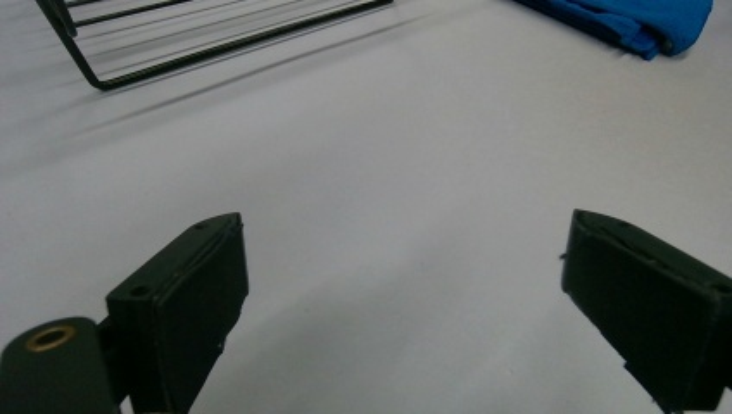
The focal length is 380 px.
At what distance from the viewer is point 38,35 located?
20.3 centimetres

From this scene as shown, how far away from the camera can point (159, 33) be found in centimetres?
21.5

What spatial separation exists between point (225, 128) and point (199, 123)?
0.042 ft

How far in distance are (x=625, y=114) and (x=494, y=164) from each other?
98mm

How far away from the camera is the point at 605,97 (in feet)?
0.715

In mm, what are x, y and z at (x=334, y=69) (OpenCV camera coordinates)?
(-17, -77, 209)

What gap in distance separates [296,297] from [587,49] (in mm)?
252

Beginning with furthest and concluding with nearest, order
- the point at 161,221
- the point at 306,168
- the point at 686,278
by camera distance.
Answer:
the point at 306,168, the point at 161,221, the point at 686,278

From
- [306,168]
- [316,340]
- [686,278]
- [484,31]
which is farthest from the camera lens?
[484,31]

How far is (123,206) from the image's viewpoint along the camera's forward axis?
0.145m

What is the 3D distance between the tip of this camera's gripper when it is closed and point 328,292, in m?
0.038

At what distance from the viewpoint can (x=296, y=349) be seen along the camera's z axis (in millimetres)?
119

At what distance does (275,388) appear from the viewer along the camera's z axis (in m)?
0.112

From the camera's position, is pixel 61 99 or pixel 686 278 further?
pixel 61 99

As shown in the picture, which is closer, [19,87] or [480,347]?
[480,347]

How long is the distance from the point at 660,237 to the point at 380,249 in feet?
0.401

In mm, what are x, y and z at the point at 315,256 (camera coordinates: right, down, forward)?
(-18, 19, 140)

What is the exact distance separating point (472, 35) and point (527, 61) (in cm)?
4.0

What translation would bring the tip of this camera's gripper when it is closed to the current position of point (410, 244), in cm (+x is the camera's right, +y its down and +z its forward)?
(0.7, 0.8, 3.4)

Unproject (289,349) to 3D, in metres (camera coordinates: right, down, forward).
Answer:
(-0.024, 0.046, 0.119)

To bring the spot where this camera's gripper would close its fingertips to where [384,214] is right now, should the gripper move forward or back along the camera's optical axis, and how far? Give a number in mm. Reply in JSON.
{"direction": "forward", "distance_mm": 41}

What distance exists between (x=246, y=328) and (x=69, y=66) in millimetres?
174

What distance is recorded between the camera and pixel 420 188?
16.4 cm

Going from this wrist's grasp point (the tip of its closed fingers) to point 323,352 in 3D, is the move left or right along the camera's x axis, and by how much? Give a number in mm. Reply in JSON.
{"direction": "left", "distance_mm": 24}

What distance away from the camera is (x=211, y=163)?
0.530ft

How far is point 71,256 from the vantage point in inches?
5.14
